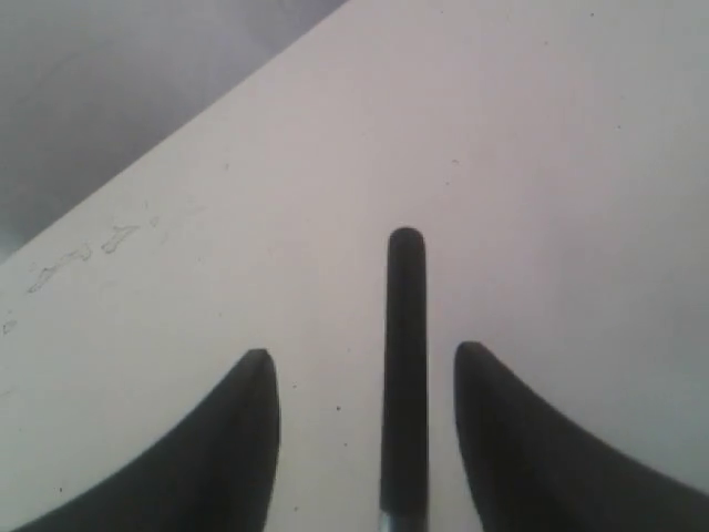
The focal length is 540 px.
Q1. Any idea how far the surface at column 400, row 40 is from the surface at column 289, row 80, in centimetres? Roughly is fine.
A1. 5 cm

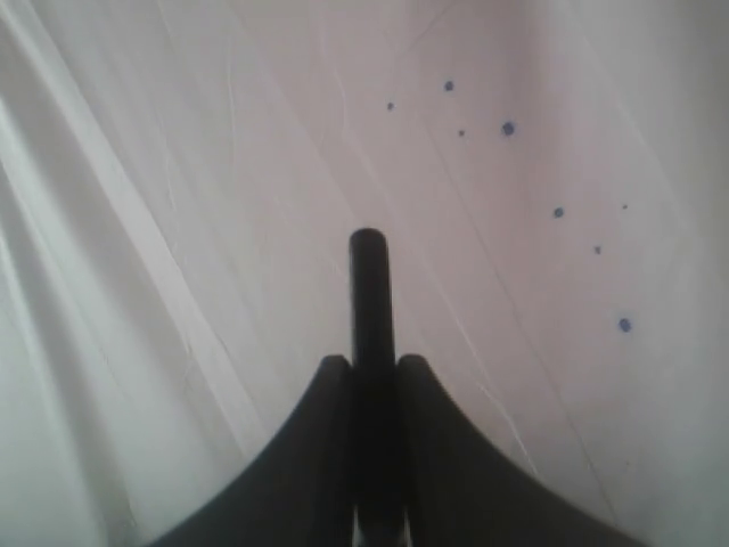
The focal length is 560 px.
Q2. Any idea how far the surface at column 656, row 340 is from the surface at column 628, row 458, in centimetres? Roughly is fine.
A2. 11 cm

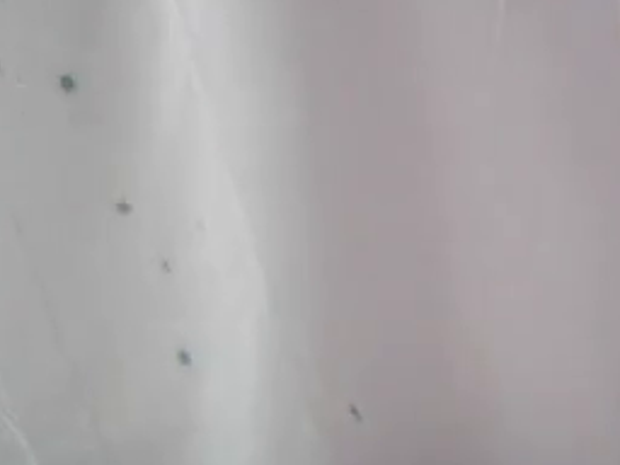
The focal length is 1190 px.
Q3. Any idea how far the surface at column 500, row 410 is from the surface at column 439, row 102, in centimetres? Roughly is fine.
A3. 20 cm

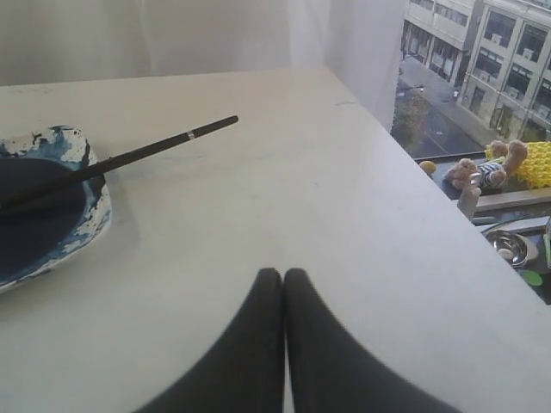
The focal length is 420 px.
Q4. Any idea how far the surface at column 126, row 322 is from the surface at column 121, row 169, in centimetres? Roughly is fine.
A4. 21 cm

